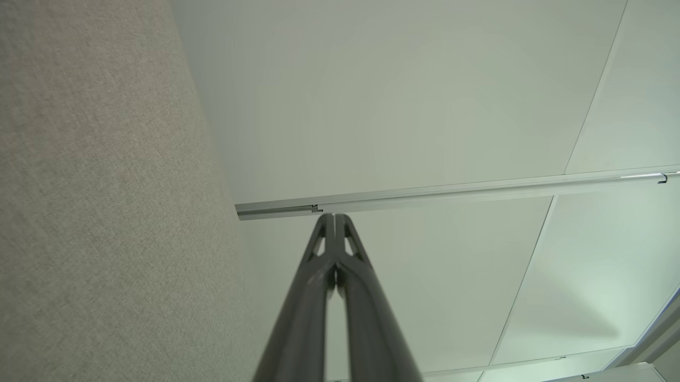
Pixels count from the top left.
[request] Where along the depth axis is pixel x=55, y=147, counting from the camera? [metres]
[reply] Somewhere near 0.146 metres.
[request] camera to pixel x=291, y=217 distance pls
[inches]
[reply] Close to 26.7 inches.
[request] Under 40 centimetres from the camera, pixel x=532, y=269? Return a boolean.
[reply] false
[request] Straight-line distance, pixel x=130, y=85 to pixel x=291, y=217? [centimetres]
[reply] That's roughly 49.6 centimetres.
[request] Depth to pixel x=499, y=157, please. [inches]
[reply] About 24.4 inches from the camera.
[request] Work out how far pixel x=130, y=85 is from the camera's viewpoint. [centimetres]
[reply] Somewhere near 21.6 centimetres.
